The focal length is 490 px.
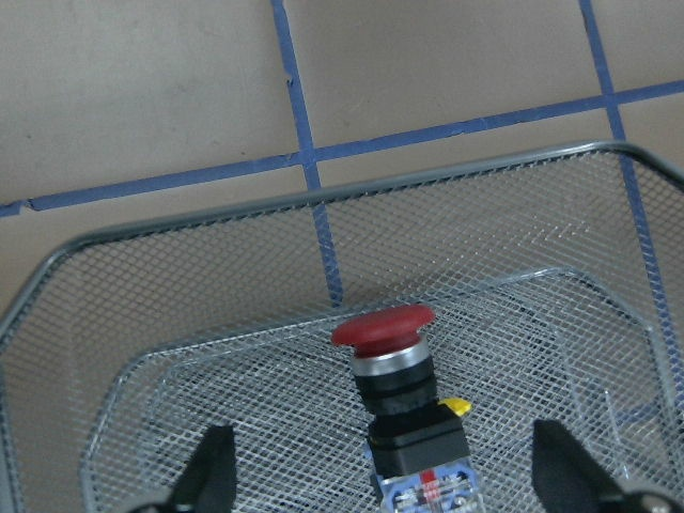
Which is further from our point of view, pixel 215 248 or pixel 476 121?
pixel 476 121

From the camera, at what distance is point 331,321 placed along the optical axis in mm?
350

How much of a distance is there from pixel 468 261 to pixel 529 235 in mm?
51

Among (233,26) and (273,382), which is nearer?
(273,382)

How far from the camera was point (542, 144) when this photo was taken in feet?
1.232

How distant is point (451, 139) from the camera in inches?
14.61

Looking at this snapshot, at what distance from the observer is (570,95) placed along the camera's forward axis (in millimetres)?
381

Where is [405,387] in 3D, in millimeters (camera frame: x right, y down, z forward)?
(30, 70, 256)

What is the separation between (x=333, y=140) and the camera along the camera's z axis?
1.196ft

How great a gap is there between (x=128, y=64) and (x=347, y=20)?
0.165 meters

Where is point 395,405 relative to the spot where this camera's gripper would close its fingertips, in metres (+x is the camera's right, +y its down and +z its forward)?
(0.014, 0.019, 0.097)

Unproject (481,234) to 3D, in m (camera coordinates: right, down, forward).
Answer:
(0.098, -0.014, 0.365)

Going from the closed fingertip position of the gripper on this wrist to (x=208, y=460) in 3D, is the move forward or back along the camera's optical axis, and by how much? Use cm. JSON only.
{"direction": "back", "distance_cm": 3.6}

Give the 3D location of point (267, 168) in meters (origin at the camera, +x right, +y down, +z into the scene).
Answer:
(-0.059, -0.062, 0.359)

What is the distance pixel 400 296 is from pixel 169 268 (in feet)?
0.540

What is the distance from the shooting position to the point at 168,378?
1.112 feet

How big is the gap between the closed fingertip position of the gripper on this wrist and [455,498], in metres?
0.123

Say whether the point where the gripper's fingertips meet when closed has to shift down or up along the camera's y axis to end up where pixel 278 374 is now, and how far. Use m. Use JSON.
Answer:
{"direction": "down", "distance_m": 0.023}

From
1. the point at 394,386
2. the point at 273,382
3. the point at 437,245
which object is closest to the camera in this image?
the point at 394,386

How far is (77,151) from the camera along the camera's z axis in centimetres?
35.1

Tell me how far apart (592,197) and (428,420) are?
0.750 ft

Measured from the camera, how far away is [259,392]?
334 mm

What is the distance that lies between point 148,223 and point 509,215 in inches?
10.44

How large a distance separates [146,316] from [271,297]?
8.7cm

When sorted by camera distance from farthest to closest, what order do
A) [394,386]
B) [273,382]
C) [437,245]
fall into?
[437,245], [273,382], [394,386]

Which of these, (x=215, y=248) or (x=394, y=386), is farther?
(x=215, y=248)

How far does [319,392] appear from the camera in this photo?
0.333 m
